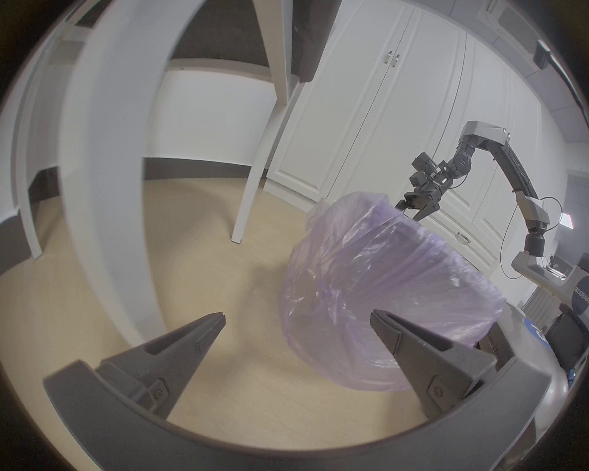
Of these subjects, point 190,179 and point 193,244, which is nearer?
point 193,244

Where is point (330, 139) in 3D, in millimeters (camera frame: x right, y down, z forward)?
(195, -511, 752)

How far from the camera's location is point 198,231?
38.2 centimetres

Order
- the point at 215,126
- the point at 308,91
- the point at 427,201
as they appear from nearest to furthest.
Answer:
the point at 427,201 → the point at 215,126 → the point at 308,91

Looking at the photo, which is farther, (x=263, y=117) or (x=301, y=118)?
(x=263, y=117)

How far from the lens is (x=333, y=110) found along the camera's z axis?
27.39 inches

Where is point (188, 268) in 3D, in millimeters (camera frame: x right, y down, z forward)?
(-204, 63, 273)

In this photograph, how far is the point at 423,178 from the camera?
0.324m

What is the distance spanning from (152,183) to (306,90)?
0.905 metres

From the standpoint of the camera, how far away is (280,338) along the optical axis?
0.235 m

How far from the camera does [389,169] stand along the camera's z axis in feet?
2.277

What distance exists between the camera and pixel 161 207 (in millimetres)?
387

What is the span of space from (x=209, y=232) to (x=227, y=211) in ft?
0.536

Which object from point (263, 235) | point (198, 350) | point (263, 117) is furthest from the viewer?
point (263, 117)

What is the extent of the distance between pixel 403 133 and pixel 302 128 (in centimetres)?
53.5

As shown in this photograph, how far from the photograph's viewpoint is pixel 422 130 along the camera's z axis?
1.852 ft

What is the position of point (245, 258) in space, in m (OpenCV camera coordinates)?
(-0.117, 0.054, 0.377)

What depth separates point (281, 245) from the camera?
0.499 m

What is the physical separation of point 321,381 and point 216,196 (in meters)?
0.684

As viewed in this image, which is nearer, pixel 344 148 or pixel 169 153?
pixel 169 153

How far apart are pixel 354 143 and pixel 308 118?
11.46 inches

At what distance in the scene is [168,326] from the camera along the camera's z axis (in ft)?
0.558

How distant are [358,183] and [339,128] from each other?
309mm
